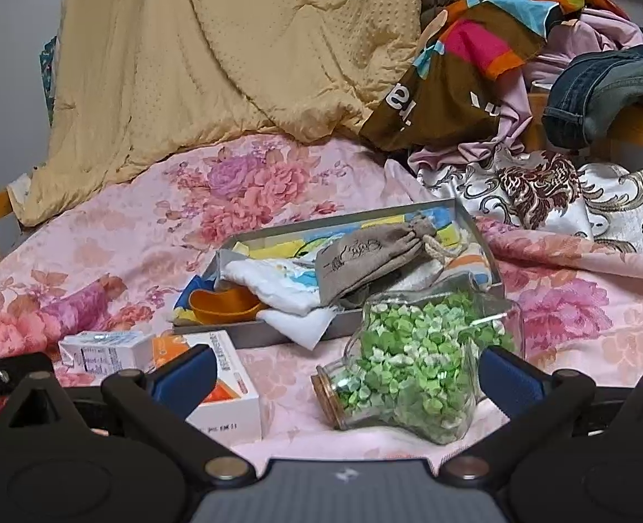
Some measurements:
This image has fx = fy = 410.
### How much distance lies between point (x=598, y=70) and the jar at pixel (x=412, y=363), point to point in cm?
47.6

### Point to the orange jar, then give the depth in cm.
Can't see any orange jar

